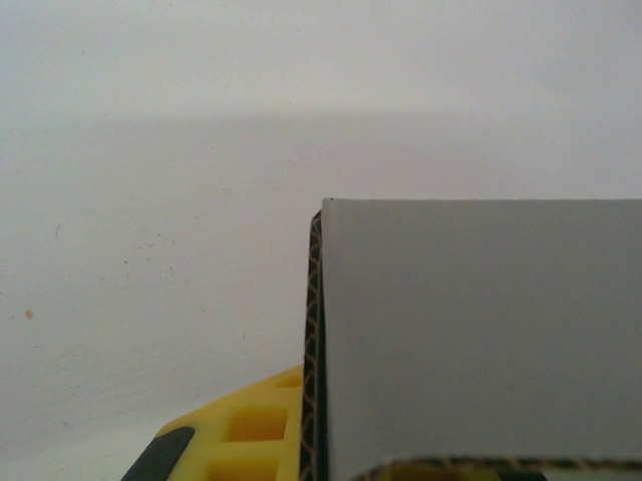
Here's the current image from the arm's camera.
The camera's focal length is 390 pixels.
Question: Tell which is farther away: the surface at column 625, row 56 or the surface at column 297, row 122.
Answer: the surface at column 625, row 56

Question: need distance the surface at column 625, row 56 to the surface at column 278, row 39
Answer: 0.396 m

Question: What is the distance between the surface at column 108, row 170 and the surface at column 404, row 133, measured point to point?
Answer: 0.177 m

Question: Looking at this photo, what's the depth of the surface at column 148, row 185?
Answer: 0.188 m

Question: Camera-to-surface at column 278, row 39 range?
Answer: 0.254 m

